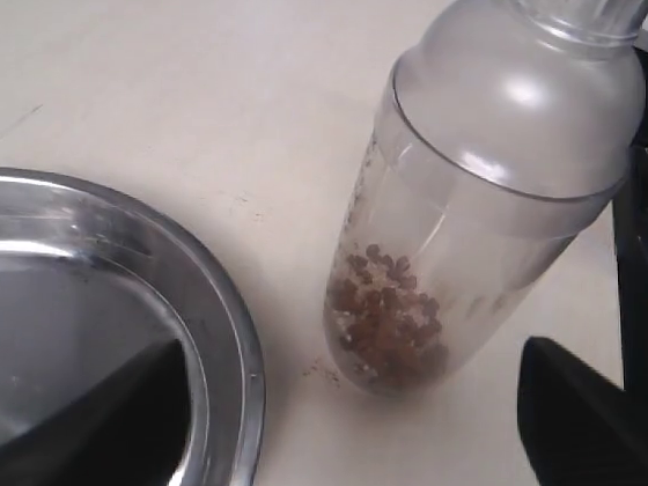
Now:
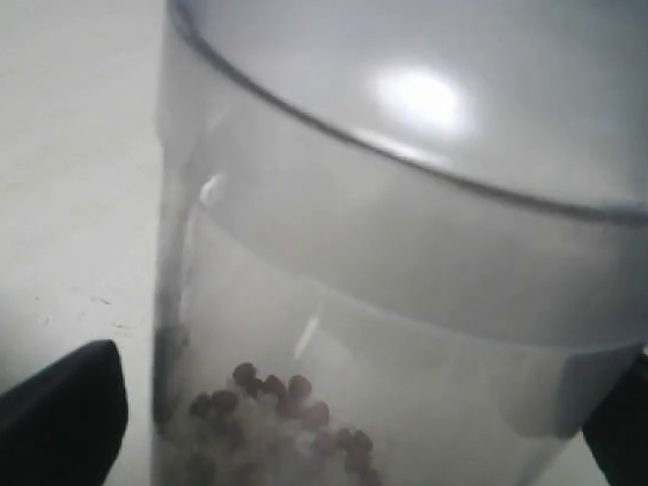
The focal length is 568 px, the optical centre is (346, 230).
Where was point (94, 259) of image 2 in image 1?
[227, 171]
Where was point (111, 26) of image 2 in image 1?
out of view
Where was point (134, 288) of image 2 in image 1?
[258, 190]
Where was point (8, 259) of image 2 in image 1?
[175, 172]
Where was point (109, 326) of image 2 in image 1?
[251, 215]
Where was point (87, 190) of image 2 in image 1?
[206, 119]
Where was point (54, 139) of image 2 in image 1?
[169, 78]
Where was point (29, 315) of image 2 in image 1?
[202, 209]
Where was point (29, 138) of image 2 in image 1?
[152, 77]
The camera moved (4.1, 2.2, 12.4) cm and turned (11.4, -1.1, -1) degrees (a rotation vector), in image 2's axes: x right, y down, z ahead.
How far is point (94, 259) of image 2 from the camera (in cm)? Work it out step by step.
In image 1: (227, 171)
Lens distortion: small
Corrected for the turn = (227, 171) rotated by (-11.4, 1.1, 1) degrees = (239, 282)
Parallax in x = 239 - 94 = 145 px
Pixels from centre = 239 - 346 = -107 px
Depth = (focal length * move right - pixels from centre * move ahead) / parallax = (568 * 4.1 - (-107) * 12.4) / 145 = (2328.8 - (-1326.8)) / 145 = 3655.6 / 145 = 25.2 cm
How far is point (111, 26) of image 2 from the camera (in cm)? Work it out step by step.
In image 1: out of view, so can't triangulate
Estimated depth: about 46.8 cm
